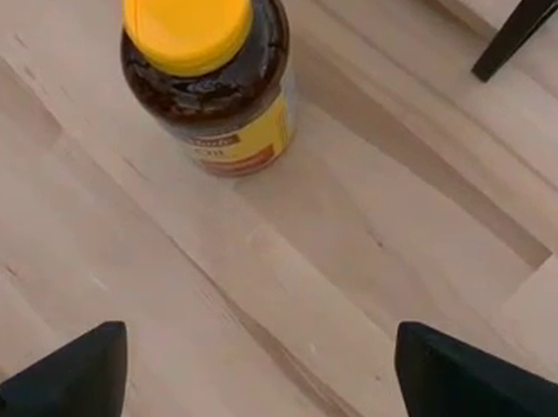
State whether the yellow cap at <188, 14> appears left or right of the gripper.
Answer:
left
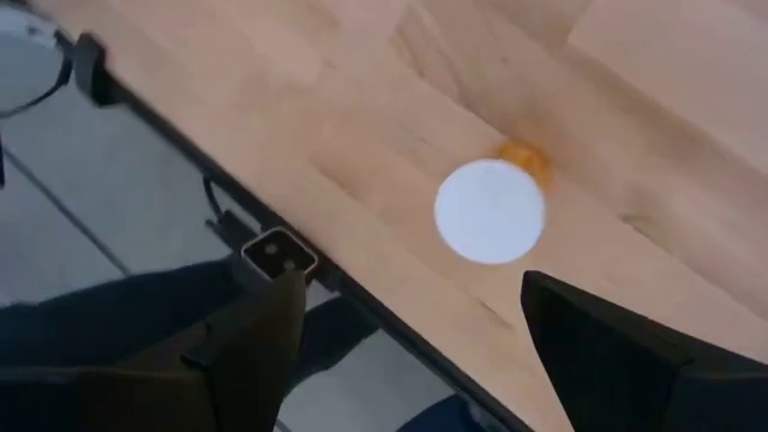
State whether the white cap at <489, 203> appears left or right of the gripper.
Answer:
right
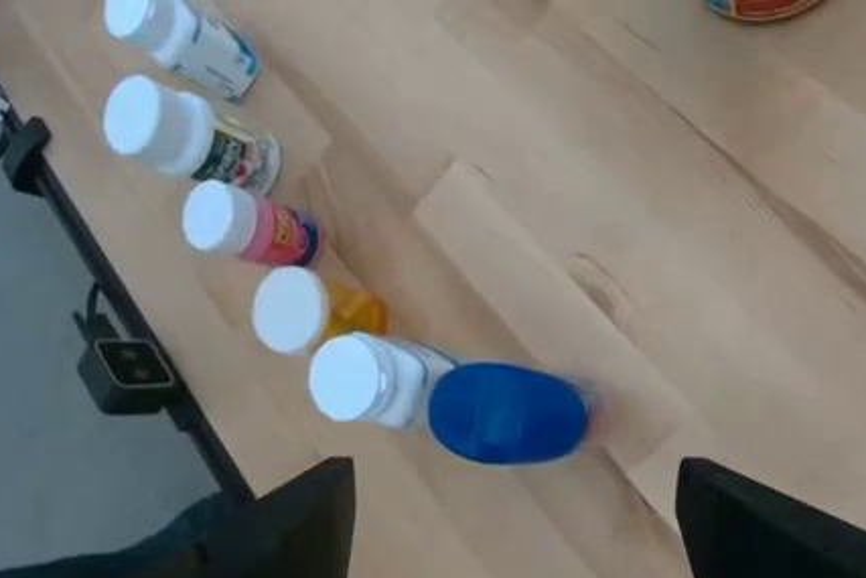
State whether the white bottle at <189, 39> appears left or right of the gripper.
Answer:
left
